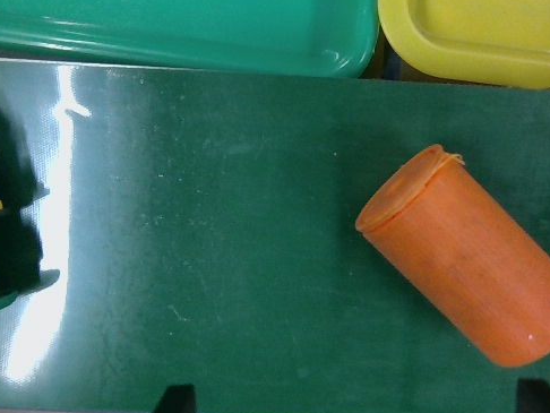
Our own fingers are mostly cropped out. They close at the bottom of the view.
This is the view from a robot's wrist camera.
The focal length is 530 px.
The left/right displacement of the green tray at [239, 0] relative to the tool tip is 5.1cm left.
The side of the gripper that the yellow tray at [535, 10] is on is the right.
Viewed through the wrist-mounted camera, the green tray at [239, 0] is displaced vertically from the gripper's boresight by 15.0cm up.
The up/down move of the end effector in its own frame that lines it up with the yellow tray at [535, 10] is 14.7cm up.
